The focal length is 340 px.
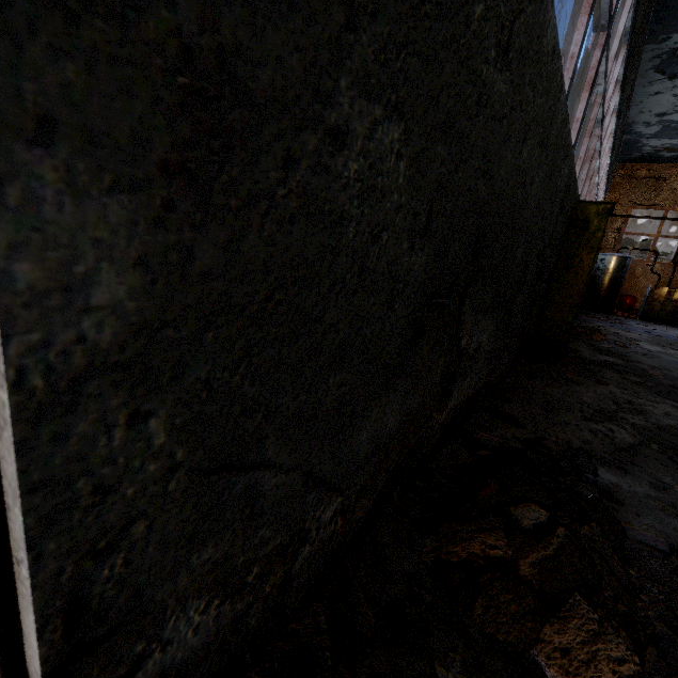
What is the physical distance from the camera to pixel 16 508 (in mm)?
476

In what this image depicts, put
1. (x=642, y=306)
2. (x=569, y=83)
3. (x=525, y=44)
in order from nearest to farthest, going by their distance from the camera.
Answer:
(x=525, y=44)
(x=569, y=83)
(x=642, y=306)

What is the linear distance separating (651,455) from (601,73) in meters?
4.45

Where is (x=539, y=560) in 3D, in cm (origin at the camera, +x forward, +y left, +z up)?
(143, -84, -93)

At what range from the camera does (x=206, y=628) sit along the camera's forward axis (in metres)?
0.85

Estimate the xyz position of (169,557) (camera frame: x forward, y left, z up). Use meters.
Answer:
(0.69, 0.34, -0.44)

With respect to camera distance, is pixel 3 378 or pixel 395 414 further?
pixel 395 414

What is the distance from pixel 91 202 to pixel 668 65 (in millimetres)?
13865

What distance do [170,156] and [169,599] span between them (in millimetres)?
848

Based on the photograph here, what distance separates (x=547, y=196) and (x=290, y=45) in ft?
10.7

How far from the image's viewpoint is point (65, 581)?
0.53 metres

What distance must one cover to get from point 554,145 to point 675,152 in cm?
1757

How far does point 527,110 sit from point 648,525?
2.48 m

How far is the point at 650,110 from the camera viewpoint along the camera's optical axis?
11030 mm

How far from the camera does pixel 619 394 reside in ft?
14.4

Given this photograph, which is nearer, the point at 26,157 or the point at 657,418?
the point at 26,157

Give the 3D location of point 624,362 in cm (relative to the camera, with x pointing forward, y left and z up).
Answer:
(632, -528, -43)

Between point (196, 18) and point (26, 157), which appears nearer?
point (26, 157)

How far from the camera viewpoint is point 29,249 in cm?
39

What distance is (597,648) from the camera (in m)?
1.16

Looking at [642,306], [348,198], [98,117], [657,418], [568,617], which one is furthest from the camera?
[642,306]

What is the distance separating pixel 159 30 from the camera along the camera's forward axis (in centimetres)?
43

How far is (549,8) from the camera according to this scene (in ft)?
5.41
